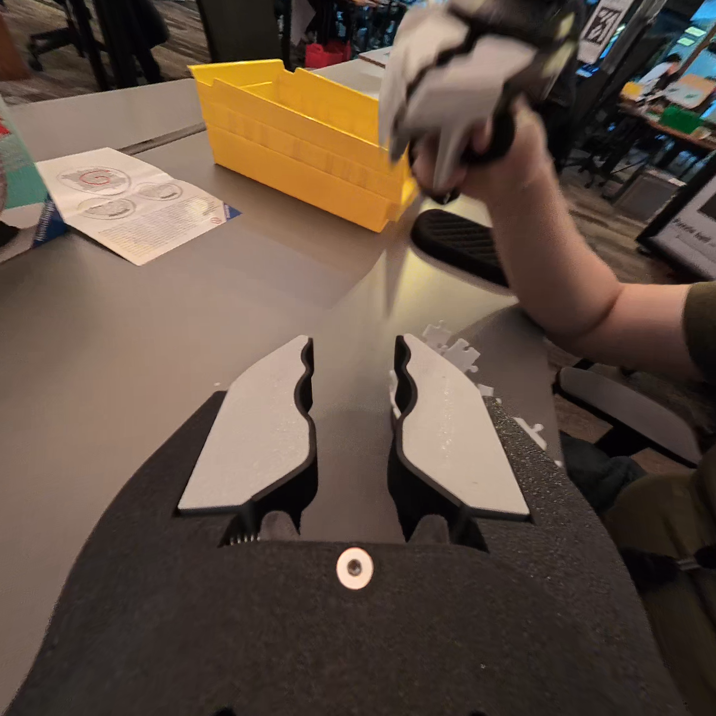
Q: depth of pixel (628, 306)
(Unit: cm) No need to be exact. Reply in plain English.
A: 33 cm, roughly.
Q: depth of pixel (499, 221)
(Unit: cm) No need to be exact. Reply in plain English.
A: 30 cm, roughly.
Q: depth of pixel (295, 142)
(Unit: cm) No need to be exact. Reply in plain English.
A: 37 cm, roughly.
Q: depth of pixel (90, 217)
(Unit: cm) No need to be exact. Reply in plain English.
A: 30 cm, roughly.
